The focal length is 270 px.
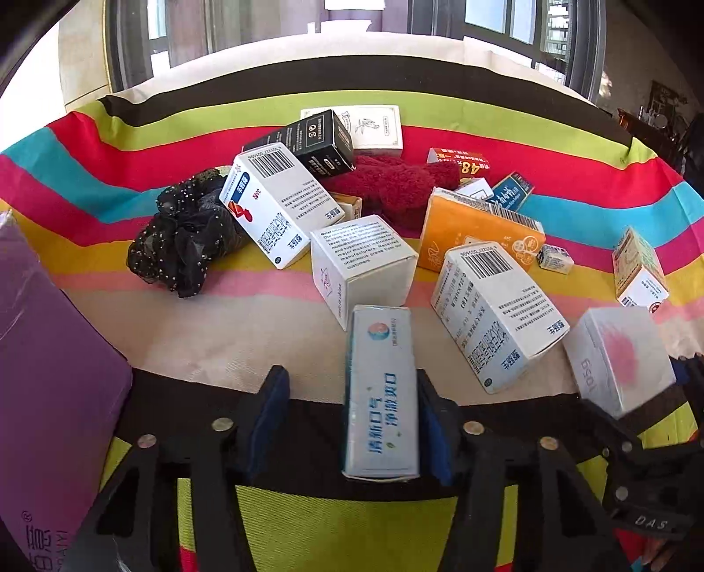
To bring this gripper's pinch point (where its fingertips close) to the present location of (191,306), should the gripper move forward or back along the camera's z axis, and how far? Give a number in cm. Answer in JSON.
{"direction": "forward", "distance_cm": 2.9}

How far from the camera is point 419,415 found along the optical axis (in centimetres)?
9.9

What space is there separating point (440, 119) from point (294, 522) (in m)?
0.409

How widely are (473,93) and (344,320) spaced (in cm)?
33.7

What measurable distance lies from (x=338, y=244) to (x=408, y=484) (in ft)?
0.400

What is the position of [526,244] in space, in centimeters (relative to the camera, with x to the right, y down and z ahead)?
(12.1, -4.0, 15.3)

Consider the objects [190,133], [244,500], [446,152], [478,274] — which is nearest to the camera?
[244,500]

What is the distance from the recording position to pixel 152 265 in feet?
0.526

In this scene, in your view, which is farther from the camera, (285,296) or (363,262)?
(285,296)

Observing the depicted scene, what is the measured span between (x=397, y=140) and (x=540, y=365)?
0.834ft

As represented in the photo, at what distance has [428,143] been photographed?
0.294 metres

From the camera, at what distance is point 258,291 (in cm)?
16.8

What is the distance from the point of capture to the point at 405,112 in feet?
0.914

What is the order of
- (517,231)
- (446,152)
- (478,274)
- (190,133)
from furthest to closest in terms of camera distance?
1. (190,133)
2. (446,152)
3. (517,231)
4. (478,274)

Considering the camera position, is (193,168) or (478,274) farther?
(193,168)

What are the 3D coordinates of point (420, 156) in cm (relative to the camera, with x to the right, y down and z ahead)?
(9.3, -18.7, 30.2)

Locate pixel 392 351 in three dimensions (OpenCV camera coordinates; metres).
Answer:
(0.018, 0.020, 0.109)

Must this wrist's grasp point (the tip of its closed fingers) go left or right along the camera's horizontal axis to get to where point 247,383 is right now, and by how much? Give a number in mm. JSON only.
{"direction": "left", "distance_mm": 51}

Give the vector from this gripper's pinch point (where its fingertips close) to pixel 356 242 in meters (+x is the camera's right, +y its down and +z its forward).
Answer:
(0.005, -0.067, 0.009)

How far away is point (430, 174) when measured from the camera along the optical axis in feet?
0.714

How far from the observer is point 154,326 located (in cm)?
14.9

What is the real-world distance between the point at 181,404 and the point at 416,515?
0.422ft

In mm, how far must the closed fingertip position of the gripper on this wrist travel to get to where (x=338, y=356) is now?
14

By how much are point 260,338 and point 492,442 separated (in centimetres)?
12.5

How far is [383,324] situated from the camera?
0.383 feet

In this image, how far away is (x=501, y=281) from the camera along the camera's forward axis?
12.4 cm

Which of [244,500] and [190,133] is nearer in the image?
[244,500]
